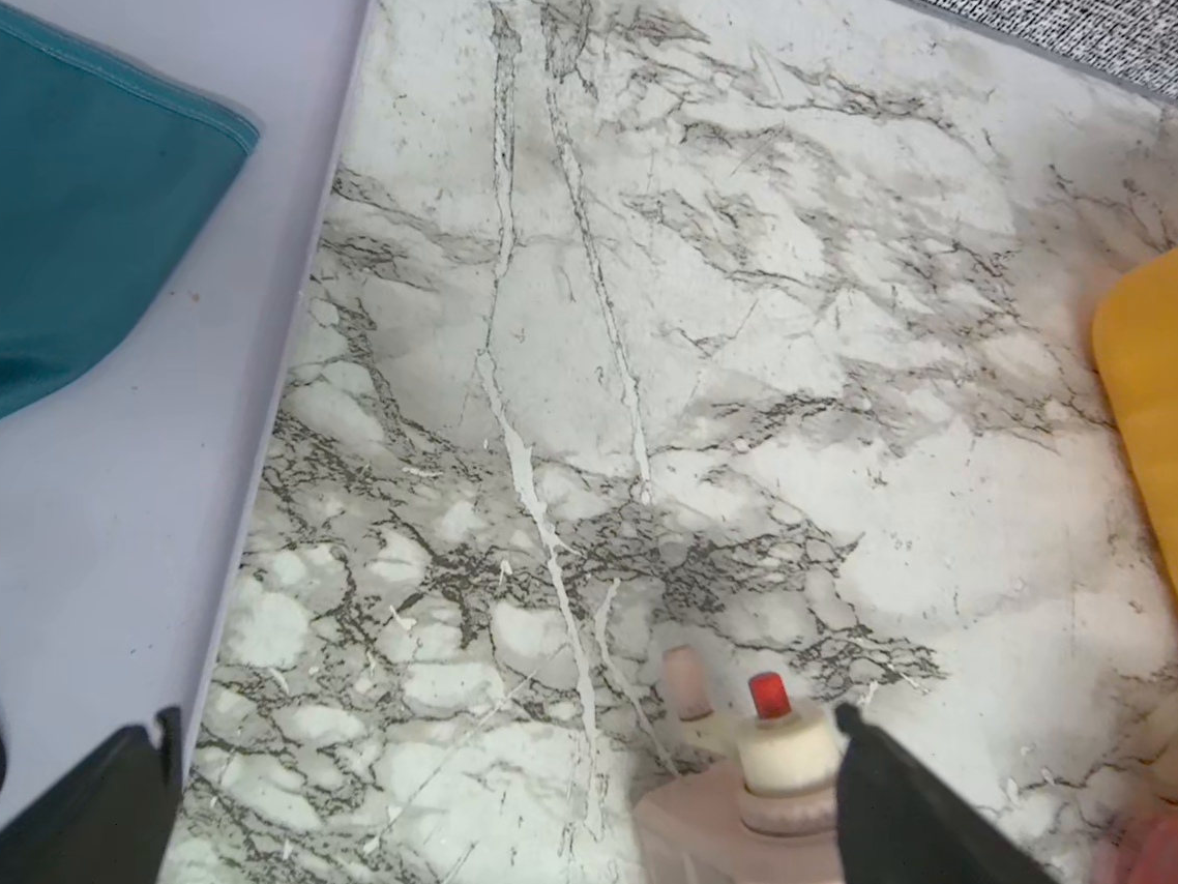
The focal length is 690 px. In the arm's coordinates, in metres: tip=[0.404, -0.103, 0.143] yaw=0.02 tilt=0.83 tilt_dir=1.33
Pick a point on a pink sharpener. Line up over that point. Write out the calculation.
Pink sharpener: pixel (730, 849)
Spot straight below the gripper: (374, 674)
Offset right in the image ≈ 0.084 m
Offset up in the image ≈ -0.037 m
Image right, in the arm's axes = (cos(yaw), sin(yaw)) = (cos(0.02), sin(0.02)) = (1.000, 0.020)
Image up, in the arm's axes = (-sin(yaw), cos(yaw)) = (-0.020, 1.000)
Move = offset right × image right + offset up × image up = 0.084 × (1.000, 0.020) + (-0.037) × (-0.020, 1.000) = (0.085, -0.035) m
Goal = tip + move = (0.404, -0.103) + (0.085, -0.035) = (0.489, -0.138) m
Distance to move = √(0.085² + (-0.035)²) = 0.092 m
Lined up before moving (within 0.02 m)? 0.092 ≥ 0.02, so no
